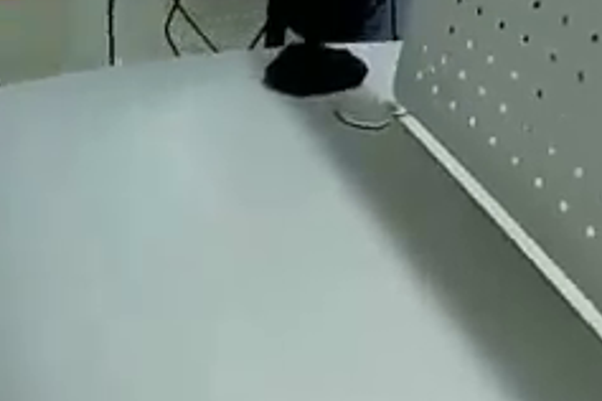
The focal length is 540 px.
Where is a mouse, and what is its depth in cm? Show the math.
Location: (308, 69)
Opposite edges: (265, 69), (367, 69)
Apparent size = 367 - 265 = 102 px
Real size: about 10.0 cm
Depth = focal length * real size / apparent size = 540 * 10.0 / 102 = 52.9 cm
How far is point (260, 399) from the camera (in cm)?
24.3
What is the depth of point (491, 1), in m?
0.35
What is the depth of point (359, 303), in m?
0.30
